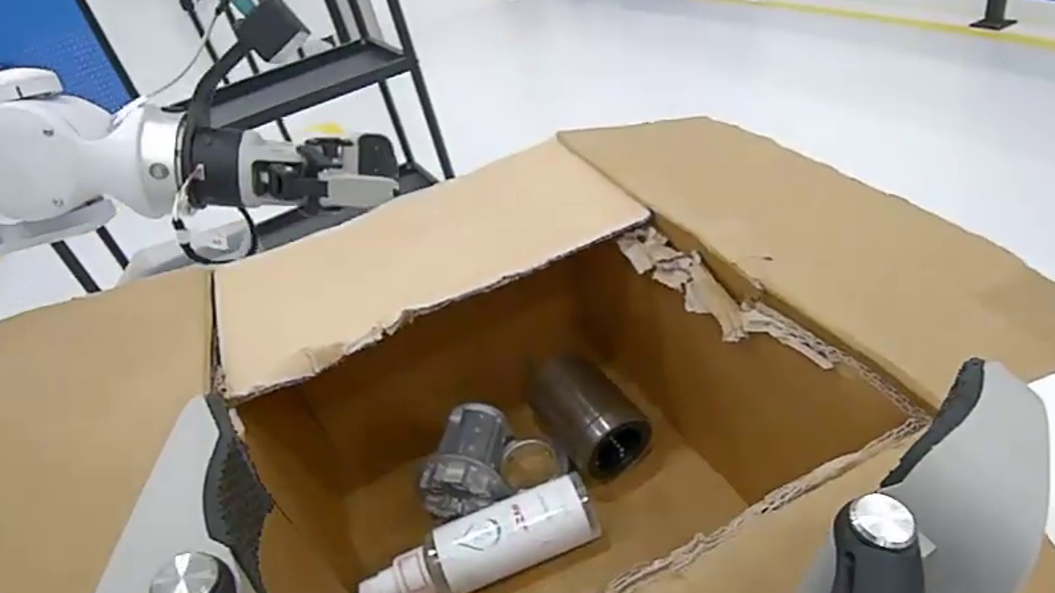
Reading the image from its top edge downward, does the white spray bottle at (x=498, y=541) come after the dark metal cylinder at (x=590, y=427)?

yes

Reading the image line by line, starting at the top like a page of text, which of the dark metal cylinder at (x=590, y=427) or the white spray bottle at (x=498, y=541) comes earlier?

the dark metal cylinder

